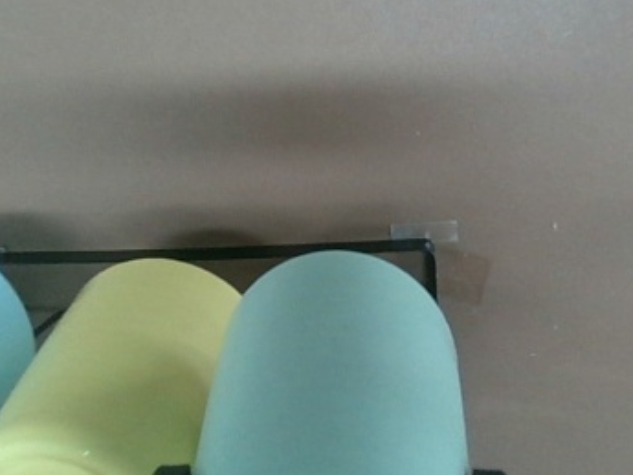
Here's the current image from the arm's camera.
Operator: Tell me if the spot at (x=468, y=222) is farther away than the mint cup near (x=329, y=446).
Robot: Yes.
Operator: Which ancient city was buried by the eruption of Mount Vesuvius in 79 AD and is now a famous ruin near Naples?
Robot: That was Pompeii.
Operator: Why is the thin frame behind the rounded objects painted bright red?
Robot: The frame isn't red; it is black.
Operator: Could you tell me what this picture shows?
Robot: It is a close-up of rounded, cup-like objects in pale yellow and light blue-green, beside a thin black frame on a brownish surface with bits of clear tape.
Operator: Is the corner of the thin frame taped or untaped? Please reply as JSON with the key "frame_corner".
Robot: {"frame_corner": "taped"}
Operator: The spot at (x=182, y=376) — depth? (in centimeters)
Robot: Around 20.4 cm.
